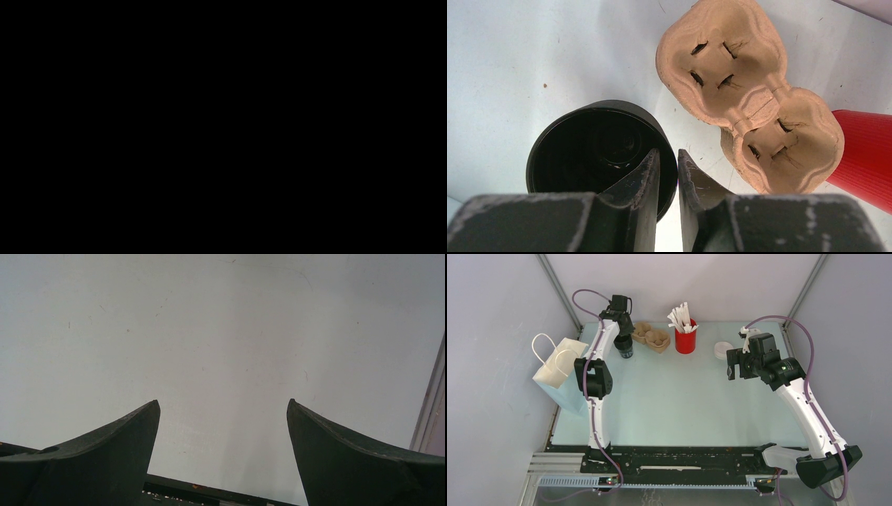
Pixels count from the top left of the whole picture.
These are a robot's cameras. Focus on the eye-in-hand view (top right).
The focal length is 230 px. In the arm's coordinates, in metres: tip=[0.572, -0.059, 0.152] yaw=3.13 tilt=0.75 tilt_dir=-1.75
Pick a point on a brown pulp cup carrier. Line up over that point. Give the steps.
Brown pulp cup carrier: at (746, 94)
Spot straight below the gripper: (653, 126)
Error right in the picture ~ 0.082 m
Error up in the picture ~ 0.039 m
Picture right, in the arm's axes = (cos(yaw), sin(yaw)) = (cos(3.13), sin(3.13)) = (-1.000, 0.012)
Picture up, in the arm's axes = (-sin(yaw), cos(yaw)) = (-0.012, -1.000)
Move = error right * picture right + error up * picture up = 0.082 * (-1.000, 0.012) + 0.039 * (-0.012, -1.000) = (-0.082, -0.038) m
Goal = tip + move = (0.572, -0.059) + (-0.082, -0.038) = (0.490, -0.097) m
Distance to move = sqrt((-0.082)**2 + (-0.038)**2) = 0.090 m
Lined up before the move (within 0.02 m)? 0.090 >= 0.02, so no
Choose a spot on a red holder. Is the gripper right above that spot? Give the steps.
Red holder: at (865, 152)
Spot straight below the gripper: (653, 126)
Error right in the picture ~ 0.222 m
Error up in the picture ~ -0.023 m
Picture right, in the arm's axes = (cos(yaw), sin(yaw)) = (cos(3.13), sin(3.13)) = (-1.000, 0.012)
Picture up, in the arm's axes = (-sin(yaw), cos(yaw)) = (-0.012, -1.000)
Move = error right * picture right + error up * picture up = 0.222 * (-1.000, 0.012) + (-0.023) * (-0.012, -1.000) = (-0.222, 0.026) m
Goal = tip + move = (0.572, -0.059) + (-0.222, 0.026) = (0.350, -0.033) m
Distance to move = sqrt((-0.222)**2 + 0.026**2) = 0.224 m
Lined up (within 0.02 m)? 0.224 >= 0.02, so no
